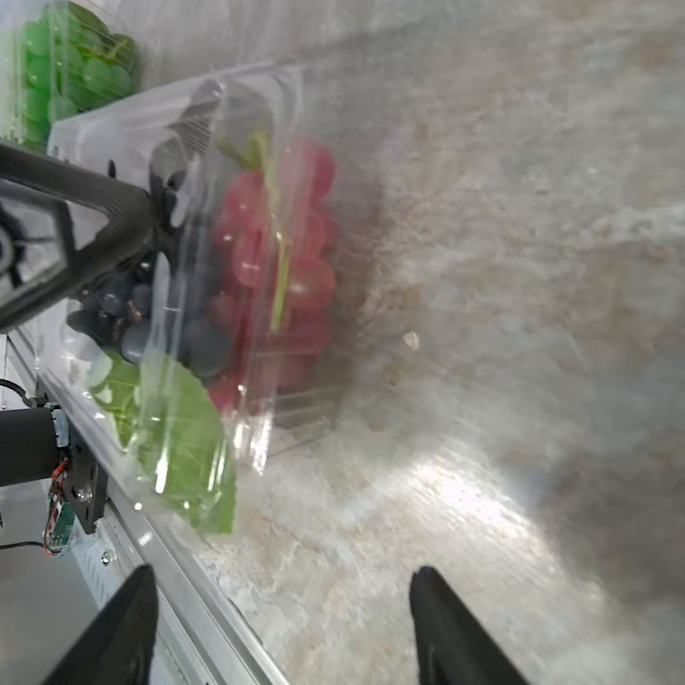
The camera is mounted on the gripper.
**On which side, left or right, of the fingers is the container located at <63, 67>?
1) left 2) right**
1

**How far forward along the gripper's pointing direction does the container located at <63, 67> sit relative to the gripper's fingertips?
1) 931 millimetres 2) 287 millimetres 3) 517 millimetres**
2

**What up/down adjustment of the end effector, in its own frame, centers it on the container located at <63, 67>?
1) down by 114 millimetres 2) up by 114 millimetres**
2

